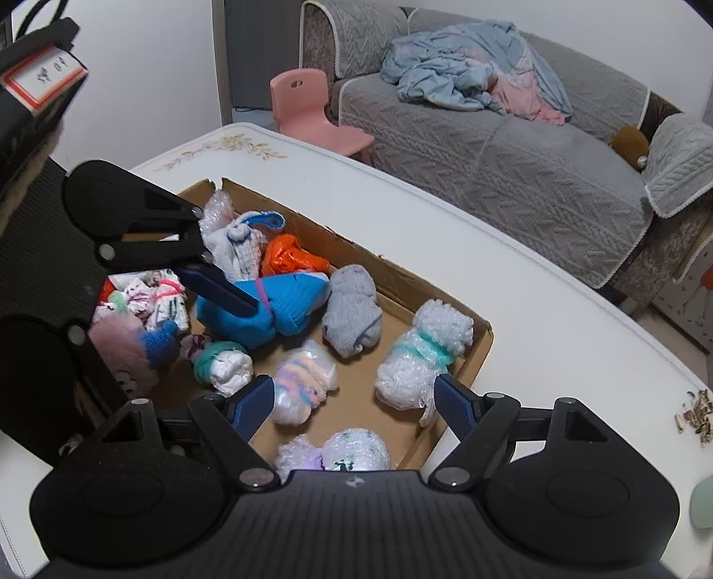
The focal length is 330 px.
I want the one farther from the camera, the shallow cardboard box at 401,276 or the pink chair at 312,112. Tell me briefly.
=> The more distant is the pink chair.
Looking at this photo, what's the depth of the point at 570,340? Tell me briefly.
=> Its depth is about 25.9 cm.
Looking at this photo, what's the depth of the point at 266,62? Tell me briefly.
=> The camera is 161.1 cm from the point at 266,62.
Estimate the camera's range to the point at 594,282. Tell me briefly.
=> 83.8 cm from the camera.
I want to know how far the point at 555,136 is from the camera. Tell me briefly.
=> It's roughly 82.8 cm from the lens.
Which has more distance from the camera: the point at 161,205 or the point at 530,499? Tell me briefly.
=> My answer is the point at 161,205.
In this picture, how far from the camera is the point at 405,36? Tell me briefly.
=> It's 108.6 cm away.
